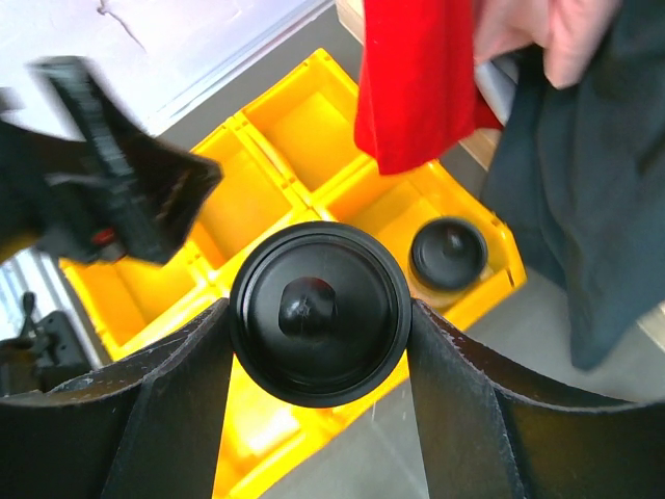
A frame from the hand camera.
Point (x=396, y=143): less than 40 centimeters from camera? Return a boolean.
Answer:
true
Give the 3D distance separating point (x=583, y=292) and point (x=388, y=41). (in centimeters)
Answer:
21.7
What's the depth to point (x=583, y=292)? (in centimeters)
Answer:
28.1
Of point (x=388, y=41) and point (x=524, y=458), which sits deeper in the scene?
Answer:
point (x=388, y=41)
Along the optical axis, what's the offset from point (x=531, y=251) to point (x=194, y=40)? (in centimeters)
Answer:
16.2
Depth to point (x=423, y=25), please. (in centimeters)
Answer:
17.9
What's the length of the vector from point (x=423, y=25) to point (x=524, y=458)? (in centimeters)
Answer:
17.9
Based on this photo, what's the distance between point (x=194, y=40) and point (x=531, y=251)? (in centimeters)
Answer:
51.8
